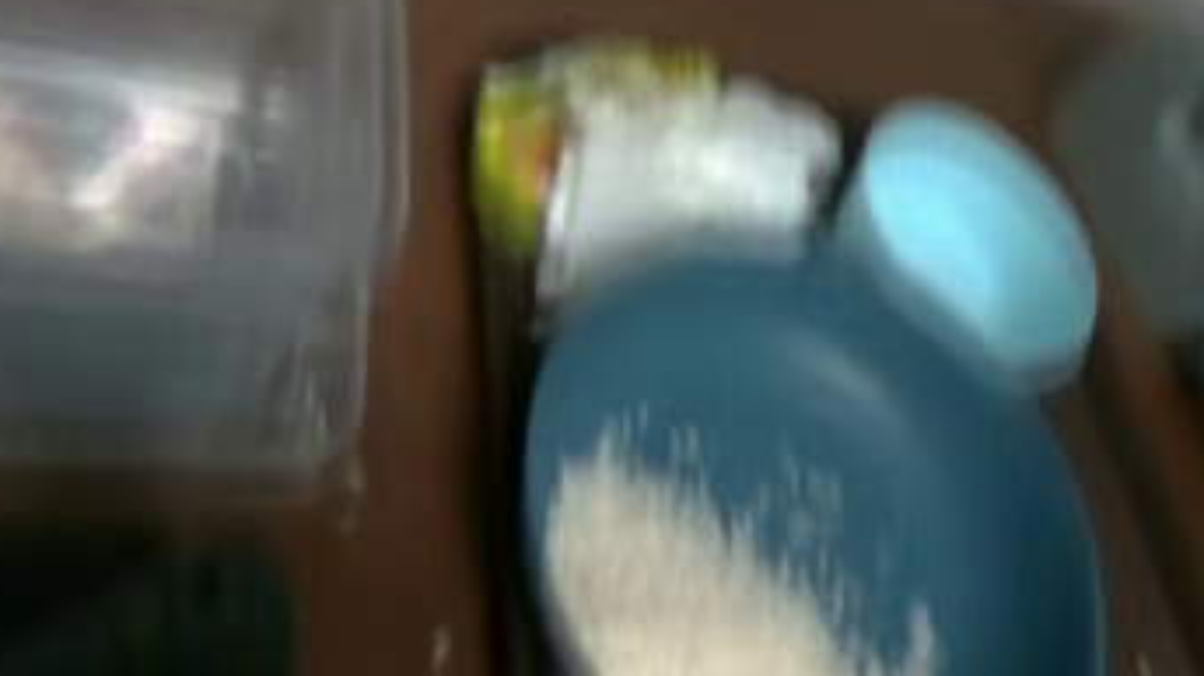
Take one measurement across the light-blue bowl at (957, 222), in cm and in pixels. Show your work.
Real size ≈ 11.9 cm
Edge pixels: (865, 149), (1089, 329)
Size in pixels = √((1089 - 865)² + (329 - 149)²) = 287 px
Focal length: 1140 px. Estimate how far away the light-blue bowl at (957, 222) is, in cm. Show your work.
Depth = focal length · real size / size in pixels = 1140 · 11.9 / 287 = 47.3 cm
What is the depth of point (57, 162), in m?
0.333
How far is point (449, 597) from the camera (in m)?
0.326
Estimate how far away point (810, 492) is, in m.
0.401
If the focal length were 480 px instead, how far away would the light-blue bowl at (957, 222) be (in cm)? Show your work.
Depth = focal length · real size / size in pixels = 480 · 11.9 / 287 = 19.9 cm
